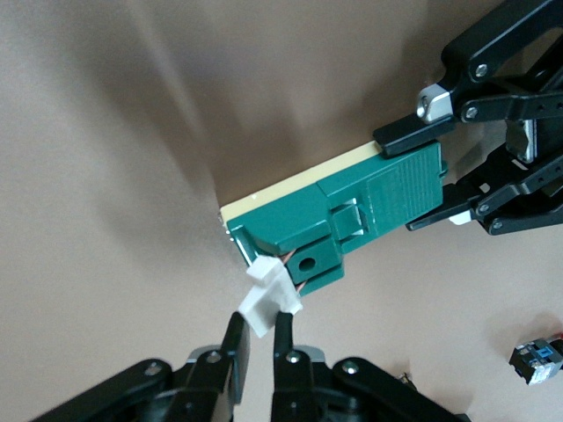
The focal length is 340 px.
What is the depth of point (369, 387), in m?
0.100
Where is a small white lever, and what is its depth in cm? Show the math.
Pixel: (266, 298)
Opposite edges: (239, 311), (289, 275)
Apparent size = sqrt((289 - 239)^2 + (311 - 275)^2) = 62 px
True size: about 2.7 cm
Depth = focal length * true size / apparent size = 340 * 2.7 / 62 = 14.8 cm
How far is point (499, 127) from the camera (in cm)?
21.8
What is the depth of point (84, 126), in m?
0.150
